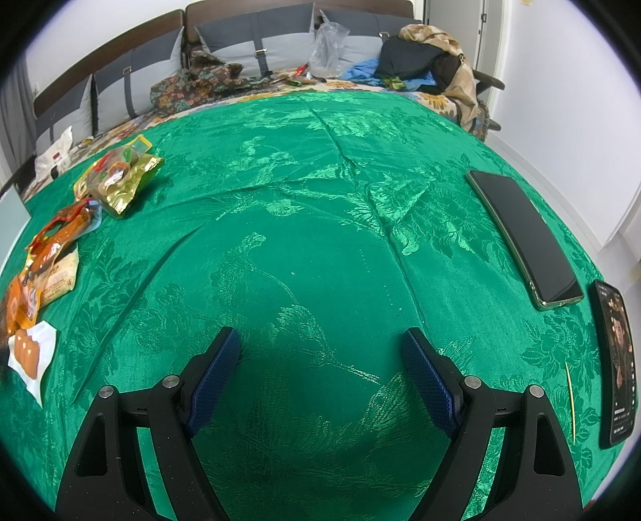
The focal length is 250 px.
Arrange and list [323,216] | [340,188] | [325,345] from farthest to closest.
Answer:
[340,188]
[323,216]
[325,345]

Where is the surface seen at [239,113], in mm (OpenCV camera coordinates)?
(-133, -262, 353)

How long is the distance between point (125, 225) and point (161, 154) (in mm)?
153

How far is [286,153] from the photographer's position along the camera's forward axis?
0.238 meters

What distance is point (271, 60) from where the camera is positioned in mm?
821

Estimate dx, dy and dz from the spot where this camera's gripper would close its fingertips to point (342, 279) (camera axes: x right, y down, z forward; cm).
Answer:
(1.3, -2.8, 1.2)

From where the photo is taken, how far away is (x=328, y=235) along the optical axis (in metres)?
0.163

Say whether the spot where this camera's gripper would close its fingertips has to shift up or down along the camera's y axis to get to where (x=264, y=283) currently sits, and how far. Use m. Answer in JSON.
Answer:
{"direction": "up", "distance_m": 0.026}

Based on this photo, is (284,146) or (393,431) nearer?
(393,431)

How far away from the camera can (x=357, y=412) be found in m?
0.096

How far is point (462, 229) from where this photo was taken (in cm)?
16.6

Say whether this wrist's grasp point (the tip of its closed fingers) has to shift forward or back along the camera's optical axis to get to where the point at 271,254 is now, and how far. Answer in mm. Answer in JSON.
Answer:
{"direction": "forward", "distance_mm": 25}

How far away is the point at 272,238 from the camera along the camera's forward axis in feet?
0.532

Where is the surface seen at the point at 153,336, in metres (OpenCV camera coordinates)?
(-0.096, 0.041, 0.118)

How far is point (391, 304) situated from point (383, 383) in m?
0.044

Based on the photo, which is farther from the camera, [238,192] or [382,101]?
[382,101]

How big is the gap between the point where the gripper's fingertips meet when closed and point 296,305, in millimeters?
19

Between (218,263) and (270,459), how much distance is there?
0.118 m

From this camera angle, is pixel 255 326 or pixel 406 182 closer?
pixel 255 326

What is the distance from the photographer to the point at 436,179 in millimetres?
208

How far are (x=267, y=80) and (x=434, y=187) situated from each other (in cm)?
86.1

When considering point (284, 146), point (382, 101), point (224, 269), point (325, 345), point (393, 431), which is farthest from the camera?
point (382, 101)

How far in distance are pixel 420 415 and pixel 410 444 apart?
0.015 metres

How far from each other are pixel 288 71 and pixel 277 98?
65.0cm

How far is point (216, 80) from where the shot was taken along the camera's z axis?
654 millimetres

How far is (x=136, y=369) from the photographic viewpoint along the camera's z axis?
10.4 cm

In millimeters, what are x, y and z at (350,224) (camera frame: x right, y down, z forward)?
(23, -29, 169)
